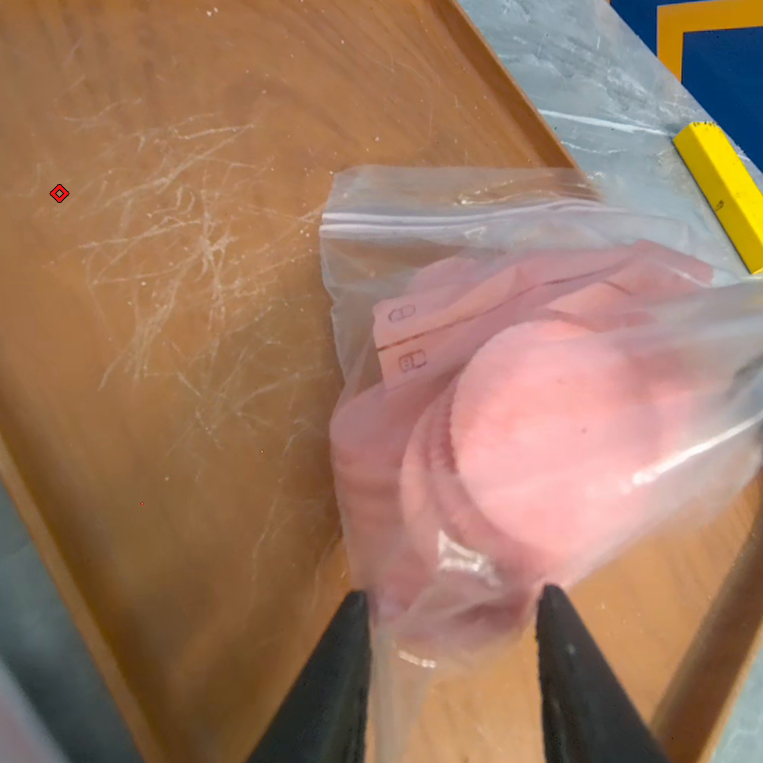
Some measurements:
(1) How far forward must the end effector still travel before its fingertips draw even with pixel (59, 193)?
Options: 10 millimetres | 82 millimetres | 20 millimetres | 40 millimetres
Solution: 82 millimetres
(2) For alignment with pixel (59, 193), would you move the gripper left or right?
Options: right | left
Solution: left
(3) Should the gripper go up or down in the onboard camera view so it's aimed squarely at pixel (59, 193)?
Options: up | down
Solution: up
